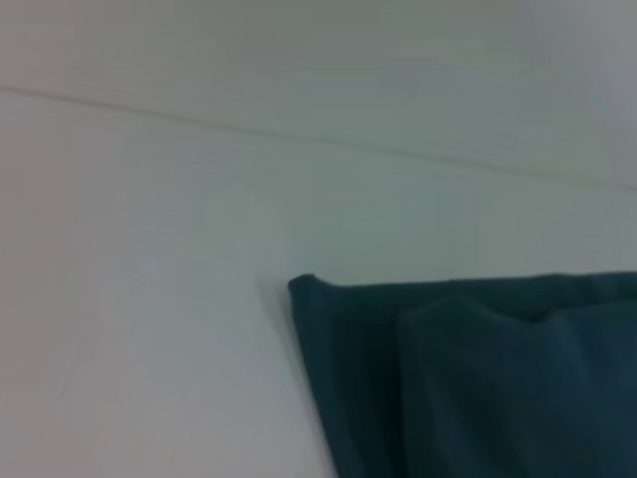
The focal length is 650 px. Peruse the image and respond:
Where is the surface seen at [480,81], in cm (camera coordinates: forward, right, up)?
(50.5, 12.3, 12.0)

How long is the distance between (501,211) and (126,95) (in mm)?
227

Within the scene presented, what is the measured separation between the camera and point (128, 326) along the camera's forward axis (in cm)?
26.5

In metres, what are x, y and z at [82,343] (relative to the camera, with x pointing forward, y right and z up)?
(0.253, -0.092, -0.040)

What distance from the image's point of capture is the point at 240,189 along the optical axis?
339 millimetres

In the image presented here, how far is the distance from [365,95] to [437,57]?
0.101m

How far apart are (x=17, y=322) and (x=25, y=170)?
0.085m

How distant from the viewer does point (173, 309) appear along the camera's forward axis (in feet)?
0.906

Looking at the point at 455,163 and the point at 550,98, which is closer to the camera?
the point at 455,163

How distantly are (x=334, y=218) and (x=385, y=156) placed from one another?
73 millimetres

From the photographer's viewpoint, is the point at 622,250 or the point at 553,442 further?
the point at 622,250

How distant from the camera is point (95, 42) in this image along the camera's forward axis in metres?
0.384

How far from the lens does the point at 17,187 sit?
29.4cm

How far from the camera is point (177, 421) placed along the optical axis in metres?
0.244

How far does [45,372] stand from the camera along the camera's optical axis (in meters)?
0.241

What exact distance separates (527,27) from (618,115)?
124 millimetres

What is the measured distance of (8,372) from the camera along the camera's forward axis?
0.237 meters

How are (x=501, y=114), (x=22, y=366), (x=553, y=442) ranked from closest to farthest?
(x=22, y=366)
(x=553, y=442)
(x=501, y=114)

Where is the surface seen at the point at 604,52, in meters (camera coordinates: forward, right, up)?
(0.619, 0.263, 0.172)

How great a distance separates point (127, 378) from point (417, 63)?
0.338m

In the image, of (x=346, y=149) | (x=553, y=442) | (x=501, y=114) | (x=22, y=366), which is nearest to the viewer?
(x=22, y=366)

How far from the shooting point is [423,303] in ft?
1.066

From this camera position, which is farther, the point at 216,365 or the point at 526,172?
the point at 526,172
